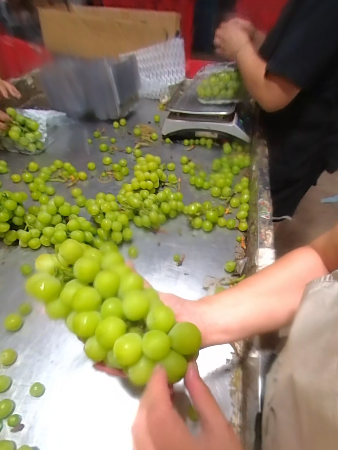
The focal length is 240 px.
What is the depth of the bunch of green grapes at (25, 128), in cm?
80.0
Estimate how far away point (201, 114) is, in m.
0.840
